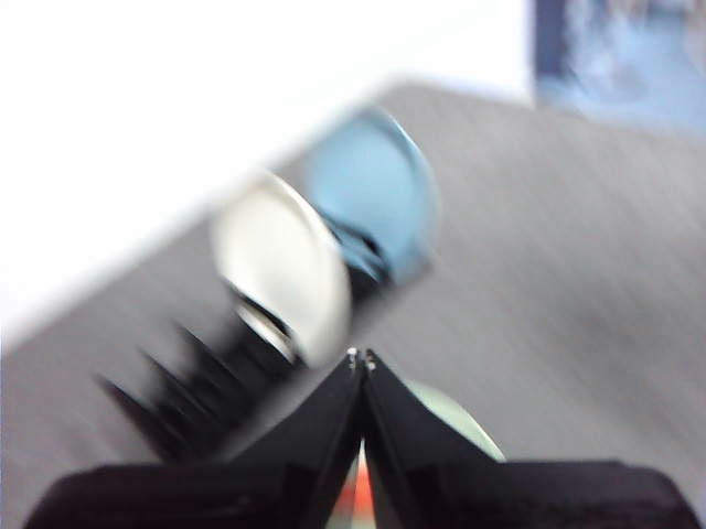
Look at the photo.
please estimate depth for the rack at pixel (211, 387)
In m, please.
0.567
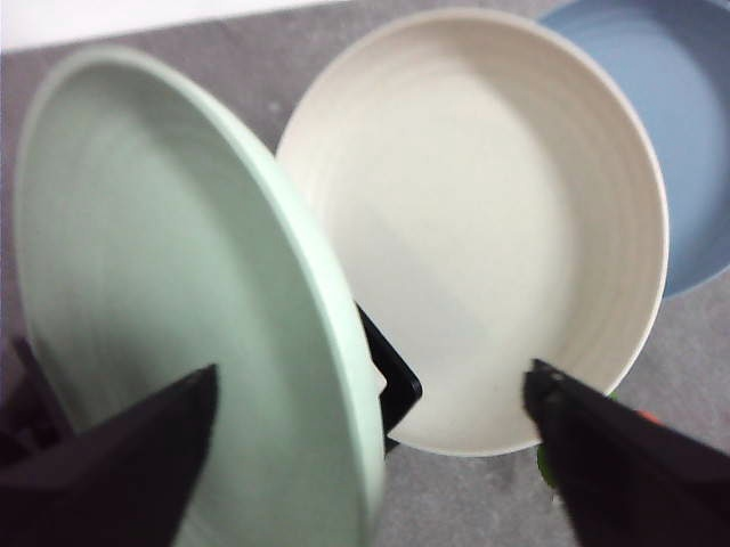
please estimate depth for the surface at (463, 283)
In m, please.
0.250
